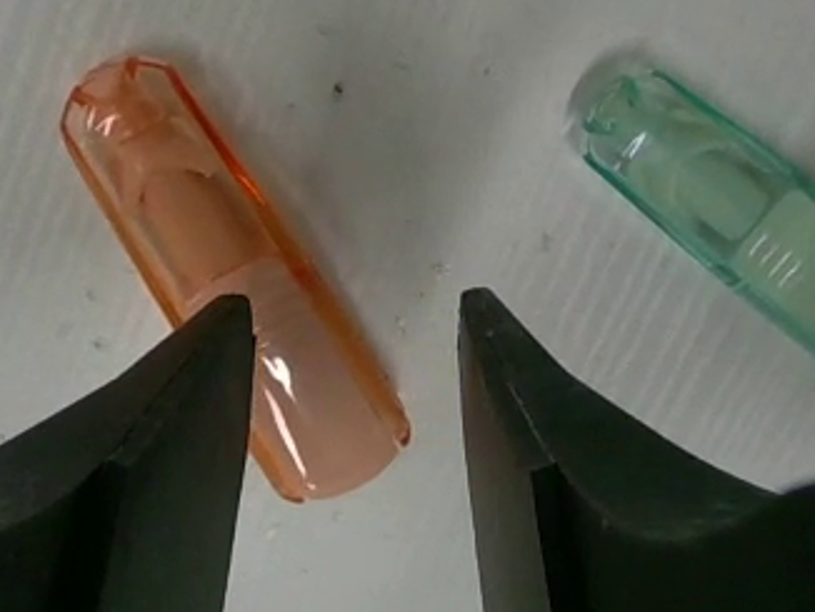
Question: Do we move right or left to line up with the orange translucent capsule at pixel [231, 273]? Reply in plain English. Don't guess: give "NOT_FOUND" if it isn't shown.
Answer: The side of the gripper that the orange translucent capsule at pixel [231, 273] is on is the left.

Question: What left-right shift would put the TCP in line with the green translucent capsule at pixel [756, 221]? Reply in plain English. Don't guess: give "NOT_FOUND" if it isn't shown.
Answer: Centering the tool tip on the green translucent capsule at pixel [756, 221] calls for a sideways translation of 2.7 inches to the right.

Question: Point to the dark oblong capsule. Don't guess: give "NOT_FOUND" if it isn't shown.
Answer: NOT_FOUND

